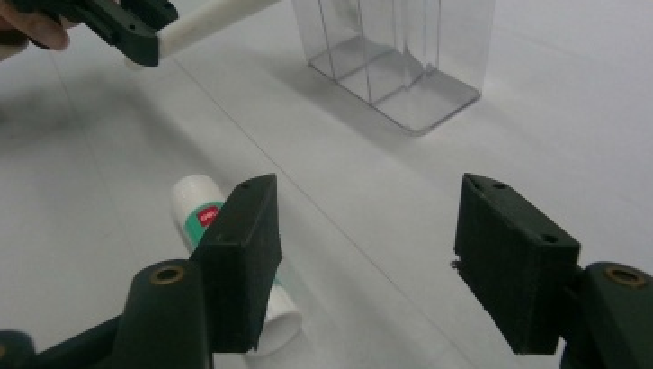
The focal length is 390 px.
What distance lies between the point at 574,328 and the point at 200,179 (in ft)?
0.578

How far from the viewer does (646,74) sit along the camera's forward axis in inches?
9.09

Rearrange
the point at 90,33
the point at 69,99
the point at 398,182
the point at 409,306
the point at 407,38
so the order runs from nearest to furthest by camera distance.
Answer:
the point at 409,306, the point at 407,38, the point at 398,182, the point at 69,99, the point at 90,33

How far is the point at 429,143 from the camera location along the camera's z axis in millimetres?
224

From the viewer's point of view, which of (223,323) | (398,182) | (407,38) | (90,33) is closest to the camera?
(223,323)

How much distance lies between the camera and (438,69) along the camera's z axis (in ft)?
0.666

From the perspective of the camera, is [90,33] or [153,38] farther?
[90,33]

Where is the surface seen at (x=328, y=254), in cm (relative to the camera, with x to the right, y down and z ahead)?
(0.1, 3.3, 18.7)

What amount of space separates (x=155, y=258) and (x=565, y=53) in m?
0.286

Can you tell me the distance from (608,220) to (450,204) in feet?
0.227

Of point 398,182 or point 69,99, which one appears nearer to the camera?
point 398,182

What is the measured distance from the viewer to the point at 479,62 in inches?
8.69

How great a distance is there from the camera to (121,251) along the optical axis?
0.212 metres

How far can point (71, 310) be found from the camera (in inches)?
7.55

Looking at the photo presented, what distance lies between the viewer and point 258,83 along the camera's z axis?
0.301 meters

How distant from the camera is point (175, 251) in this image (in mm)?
205

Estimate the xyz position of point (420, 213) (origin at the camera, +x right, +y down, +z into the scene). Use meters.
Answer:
(0.046, 0.014, 0.193)

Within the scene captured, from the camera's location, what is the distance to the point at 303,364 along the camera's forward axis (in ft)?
0.508

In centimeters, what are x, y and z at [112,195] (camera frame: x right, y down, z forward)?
(-13.3, 0.7, 24.4)

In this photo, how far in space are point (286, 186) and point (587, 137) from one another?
16.6 centimetres

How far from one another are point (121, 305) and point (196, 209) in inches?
2.33

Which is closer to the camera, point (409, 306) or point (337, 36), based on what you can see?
point (409, 306)

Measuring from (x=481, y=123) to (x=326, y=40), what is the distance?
0.112 m
